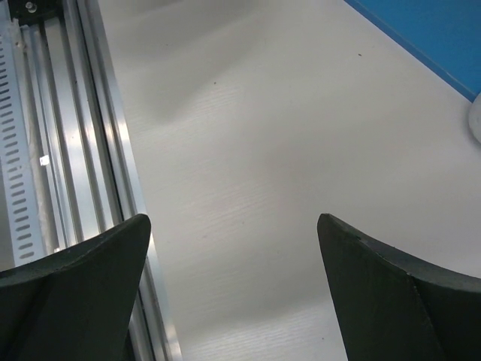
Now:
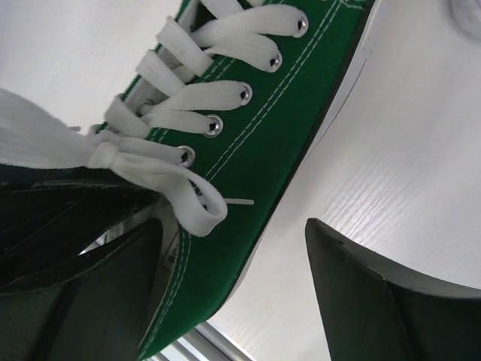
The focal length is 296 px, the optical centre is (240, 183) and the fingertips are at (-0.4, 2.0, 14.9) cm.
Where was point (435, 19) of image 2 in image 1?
[450, 128]
